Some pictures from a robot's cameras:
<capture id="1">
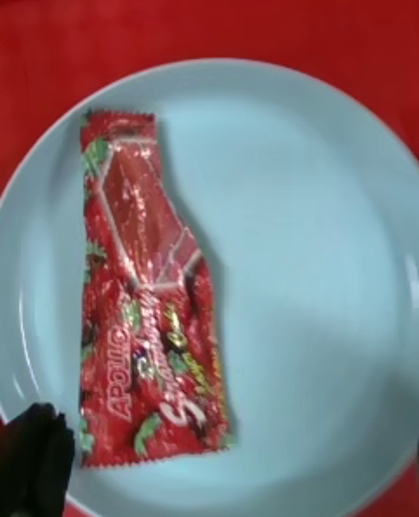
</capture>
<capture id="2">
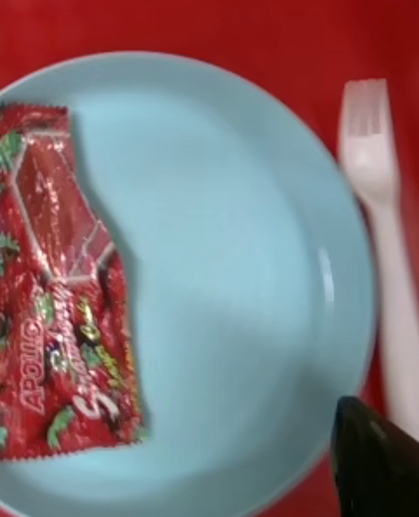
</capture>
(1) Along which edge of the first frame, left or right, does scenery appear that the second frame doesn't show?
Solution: left
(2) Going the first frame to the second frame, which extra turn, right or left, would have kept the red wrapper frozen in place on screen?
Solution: left
